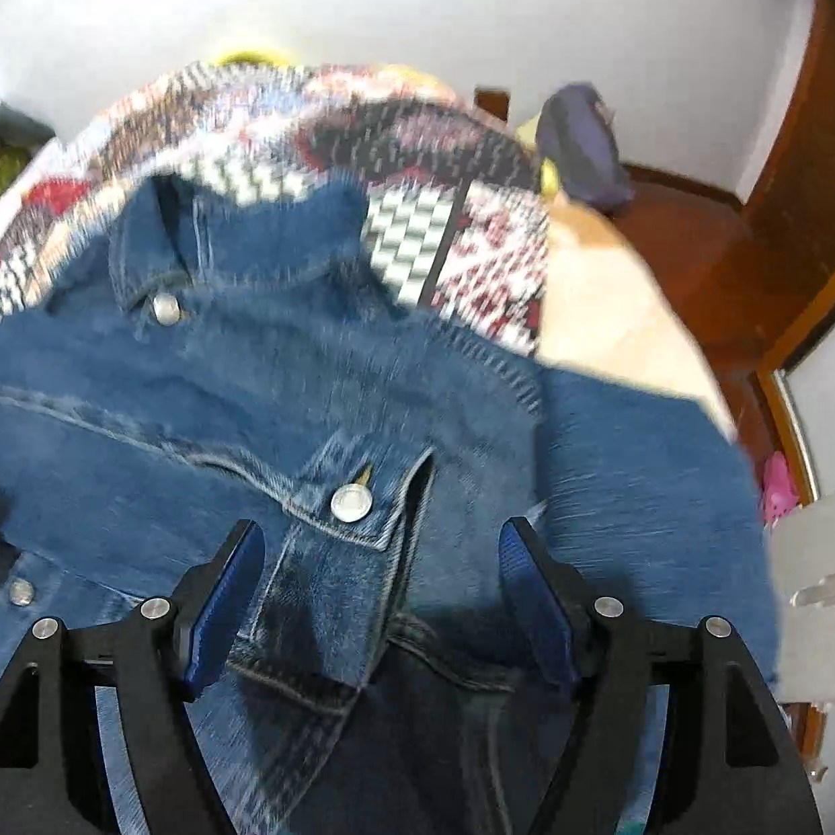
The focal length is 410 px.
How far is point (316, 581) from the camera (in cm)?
14.1
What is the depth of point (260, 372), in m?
0.218
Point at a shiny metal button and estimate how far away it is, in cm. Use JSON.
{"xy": [351, 502], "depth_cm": 16.4}
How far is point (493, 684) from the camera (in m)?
0.123
